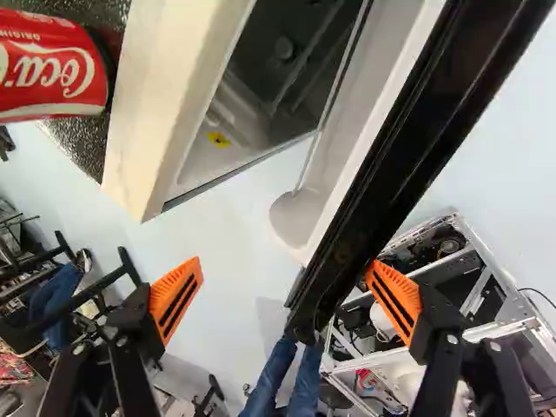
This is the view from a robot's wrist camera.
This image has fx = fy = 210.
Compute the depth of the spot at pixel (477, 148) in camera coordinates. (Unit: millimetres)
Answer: 699 millimetres
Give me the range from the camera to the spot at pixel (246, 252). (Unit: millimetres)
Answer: 1332 millimetres
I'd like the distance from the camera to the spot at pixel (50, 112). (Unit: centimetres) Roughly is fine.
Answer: 12 centimetres
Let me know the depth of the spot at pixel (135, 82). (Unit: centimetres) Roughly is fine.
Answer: 13 centimetres
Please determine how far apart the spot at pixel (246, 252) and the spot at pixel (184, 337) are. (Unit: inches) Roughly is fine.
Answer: 68 inches
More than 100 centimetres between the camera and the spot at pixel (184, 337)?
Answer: Yes
